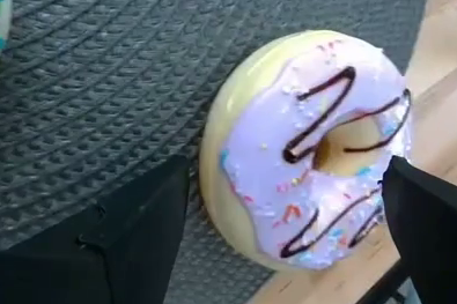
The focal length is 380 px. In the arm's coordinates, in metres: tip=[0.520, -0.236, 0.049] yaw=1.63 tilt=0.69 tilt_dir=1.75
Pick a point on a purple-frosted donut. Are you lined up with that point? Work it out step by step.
Purple-frosted donut: pixel (311, 148)
Spot straight below the gripper: (284, 173)
Gap right in the image ≈ 0.009 m
Gap up in the image ≈ 0.006 m
Image right, in the arm's axes = (cos(yaw), sin(yaw)) = (cos(1.63), sin(1.63)) = (-0.059, 0.998)
Image up, in the arm's axes = (-sin(yaw), cos(yaw)) = (-0.998, -0.059)
Move = gap right × image right + gap up × image up = 0.009 × (-0.059, 0.998) + 0.006 × (-0.998, -0.059) = (-0.007, 0.009) m
Target = tip + move = (0.520, -0.236) + (-0.007, 0.009) = (0.513, -0.227) m
Distance to move = √((-0.007)² + 0.009²) = 0.011 m
Lined up (within 0.02 m)? 0.011 < 0.02, so yes
